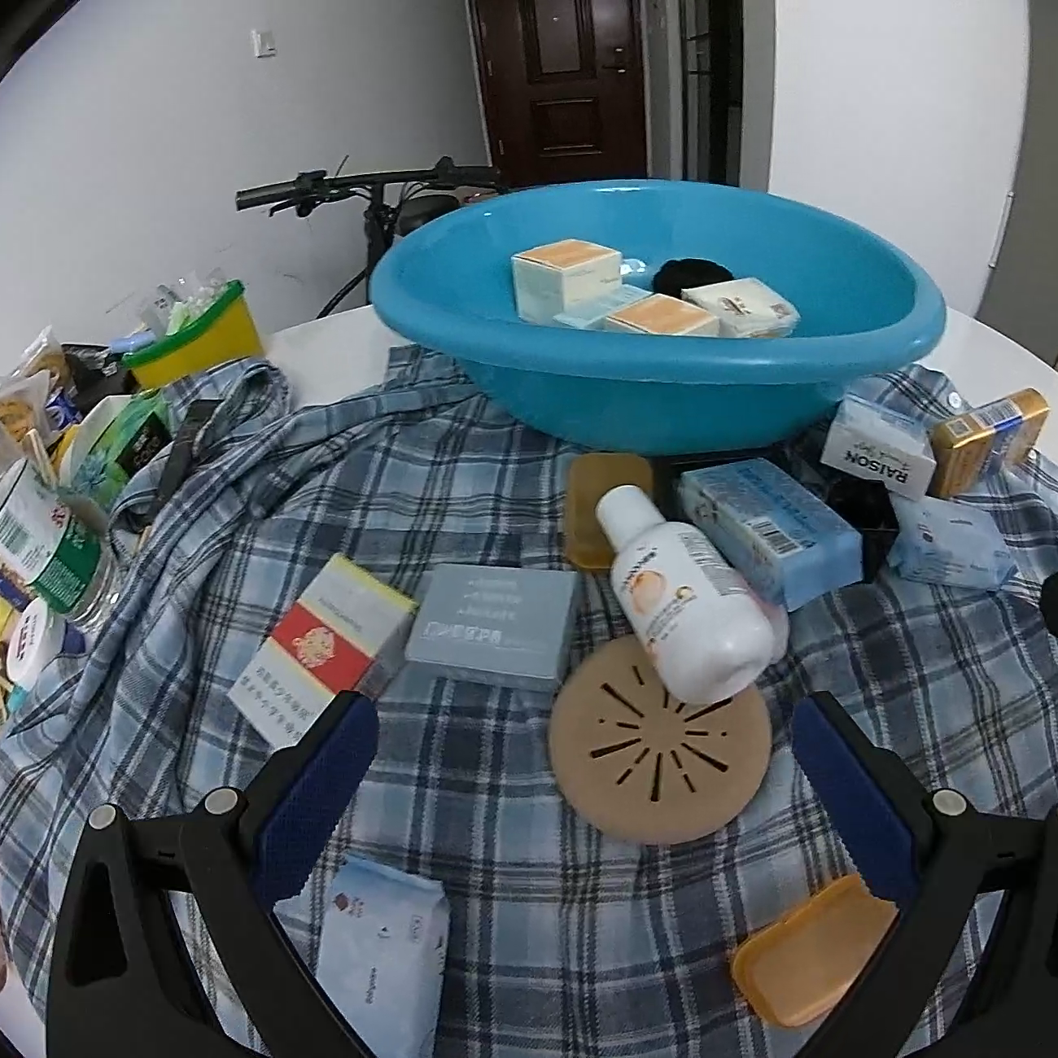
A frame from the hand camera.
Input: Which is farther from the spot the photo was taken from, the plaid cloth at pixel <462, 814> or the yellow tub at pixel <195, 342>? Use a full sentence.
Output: Comparing the plaid cloth at pixel <462, 814> with the yellow tub at pixel <195, 342>, the object at greater depth is the yellow tub.
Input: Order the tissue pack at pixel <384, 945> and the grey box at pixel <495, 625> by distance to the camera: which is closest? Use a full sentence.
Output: The tissue pack at pixel <384, 945> and the grey box at pixel <495, 625> differ in depth, and the closer of them is the tissue pack.
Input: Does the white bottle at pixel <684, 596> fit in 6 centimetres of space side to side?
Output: Yep
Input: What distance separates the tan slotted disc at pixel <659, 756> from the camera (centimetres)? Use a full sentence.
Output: Relative to the camera, the tan slotted disc at pixel <659, 756> sits at a depth of 16.3 centimetres.
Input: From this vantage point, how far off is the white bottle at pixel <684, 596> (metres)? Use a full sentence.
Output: Along the camera's viewing axis, the white bottle at pixel <684, 596> is 0.153 metres out.
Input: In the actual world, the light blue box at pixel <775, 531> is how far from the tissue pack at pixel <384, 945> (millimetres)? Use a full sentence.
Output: From the light blue box at pixel <775, 531> to the tissue pack at pixel <384, 945> it is 205 millimetres.
